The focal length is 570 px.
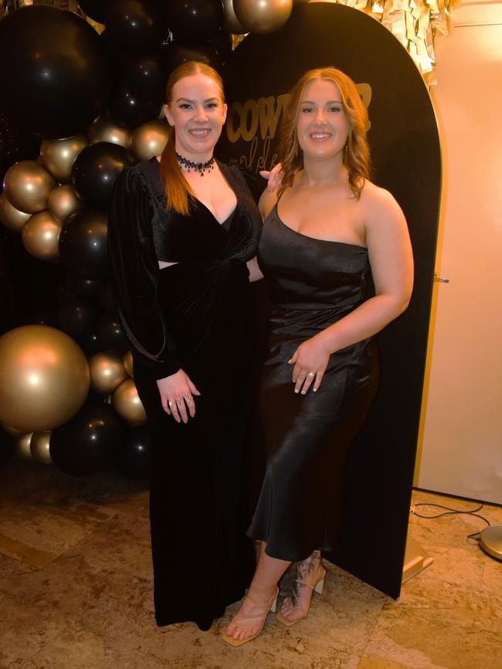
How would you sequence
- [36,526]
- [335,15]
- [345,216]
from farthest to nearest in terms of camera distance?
[36,526] > [335,15] > [345,216]

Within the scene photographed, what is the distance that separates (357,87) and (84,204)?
123 cm

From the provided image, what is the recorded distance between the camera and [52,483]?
2812mm

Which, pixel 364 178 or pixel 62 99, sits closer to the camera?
pixel 364 178

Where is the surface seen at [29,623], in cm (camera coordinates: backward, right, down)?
(-188, -73, 96)

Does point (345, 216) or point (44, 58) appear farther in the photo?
point (44, 58)

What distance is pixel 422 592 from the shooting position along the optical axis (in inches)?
81.6

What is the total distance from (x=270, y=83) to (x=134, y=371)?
125 centimetres

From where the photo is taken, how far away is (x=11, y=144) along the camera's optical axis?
9.62 ft

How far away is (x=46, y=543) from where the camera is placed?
2322 millimetres

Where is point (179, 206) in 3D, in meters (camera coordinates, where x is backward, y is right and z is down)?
(-1.54, -0.19, -0.35)

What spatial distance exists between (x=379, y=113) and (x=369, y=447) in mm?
1139

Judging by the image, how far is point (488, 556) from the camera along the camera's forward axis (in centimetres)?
231

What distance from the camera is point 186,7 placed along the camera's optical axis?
2.13m

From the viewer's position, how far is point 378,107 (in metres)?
1.81

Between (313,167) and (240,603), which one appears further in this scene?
(240,603)

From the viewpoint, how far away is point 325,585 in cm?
212

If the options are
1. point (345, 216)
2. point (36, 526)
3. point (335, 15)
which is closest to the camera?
point (345, 216)

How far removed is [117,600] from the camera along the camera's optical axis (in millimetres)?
1988

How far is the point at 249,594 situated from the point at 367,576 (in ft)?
1.64

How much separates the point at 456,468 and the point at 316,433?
1412 mm

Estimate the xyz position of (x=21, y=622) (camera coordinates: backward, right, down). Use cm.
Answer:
(-188, -76, 96)

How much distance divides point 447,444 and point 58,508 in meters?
1.87
